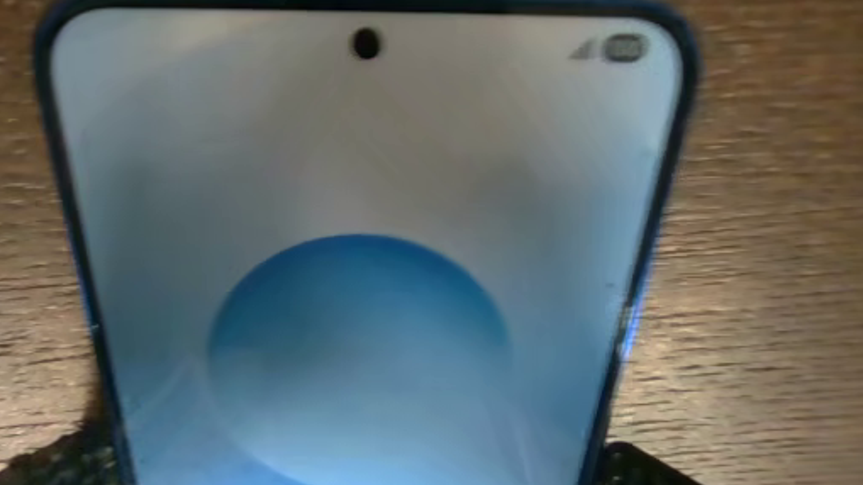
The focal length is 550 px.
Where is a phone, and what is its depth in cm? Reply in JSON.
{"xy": [367, 167], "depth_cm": 6.6}
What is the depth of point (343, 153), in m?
0.065
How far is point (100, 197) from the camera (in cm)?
6.8
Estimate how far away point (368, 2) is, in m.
0.061
